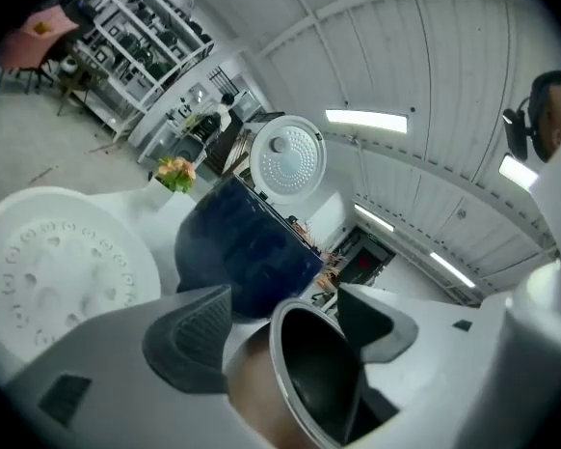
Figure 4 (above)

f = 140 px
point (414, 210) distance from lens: 2.27 m
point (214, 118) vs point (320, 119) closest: point (214, 118)
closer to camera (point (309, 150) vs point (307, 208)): point (309, 150)
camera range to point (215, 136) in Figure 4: 1.72 m
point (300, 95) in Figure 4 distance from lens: 2.18 m
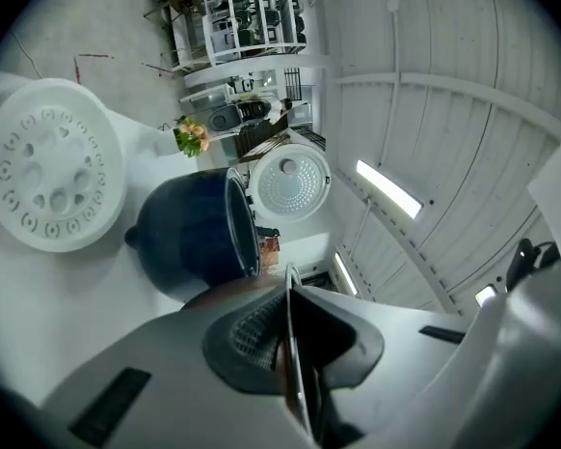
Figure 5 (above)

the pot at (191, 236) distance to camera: 0.18 m
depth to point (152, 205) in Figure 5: 0.19 m
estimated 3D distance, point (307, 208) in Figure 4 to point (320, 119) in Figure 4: 2.09 m
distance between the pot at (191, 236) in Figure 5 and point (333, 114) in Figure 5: 3.40 m
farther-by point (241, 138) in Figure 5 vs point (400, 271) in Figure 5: 2.28 m
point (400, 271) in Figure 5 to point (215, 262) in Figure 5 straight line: 2.86 m
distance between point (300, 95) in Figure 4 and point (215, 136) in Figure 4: 1.86 m
